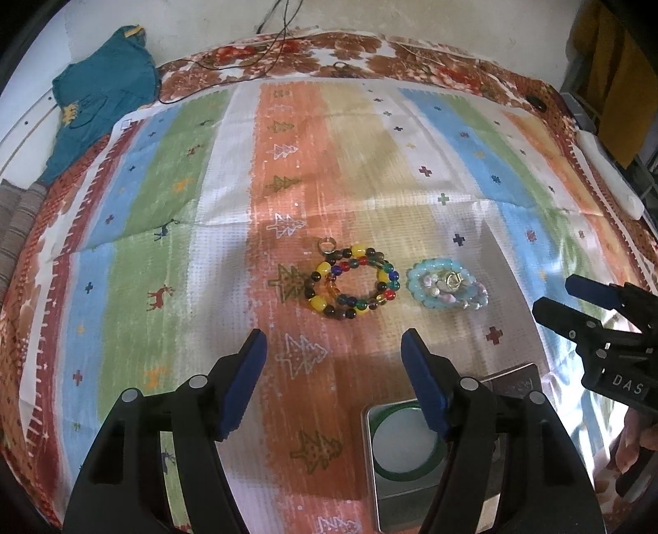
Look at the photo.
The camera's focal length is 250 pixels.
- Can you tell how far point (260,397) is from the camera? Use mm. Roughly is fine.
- 175 millimetres
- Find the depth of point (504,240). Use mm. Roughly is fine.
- 266 millimetres
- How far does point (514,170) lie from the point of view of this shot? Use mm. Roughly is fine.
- 354 millimetres
